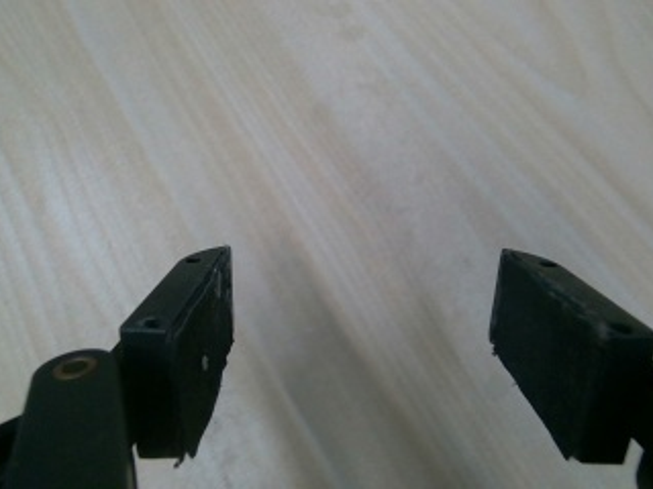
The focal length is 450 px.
How far is it from point x=521, y=157 over to point x=164, y=135 in cm? Round it. Answer in a sentence.
My estimate is 11 centimeters.
What is the distance between point x=129, y=288 and point x=398, y=127, measured point to point in cm? Round it. Tell me briefly.
~10 centimeters
the depth at point x=521, y=157 in cm? Round it. Tell me briefly.
14 centimeters from the camera.
How far off is point x=190, y=153 from whoever took this picture in cm? Round it. Tell me briefly.
Depth: 14 centimeters.
Tell me how far it is between point x=243, y=145 and point x=190, y=153. Answer in cm. Round it. Tell me briefly.
About 2 centimeters, straight-line.
How far from the camera would you say point x=243, y=145 is in cm? Round it. Tell me briefly.
Close to 14 centimeters.
